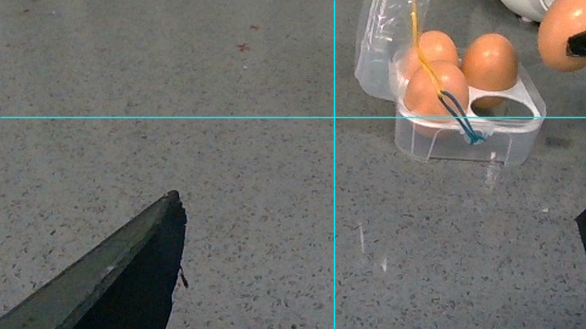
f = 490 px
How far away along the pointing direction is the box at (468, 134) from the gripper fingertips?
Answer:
17.9 centimeters
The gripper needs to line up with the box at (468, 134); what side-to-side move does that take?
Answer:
7.3 centimeters right
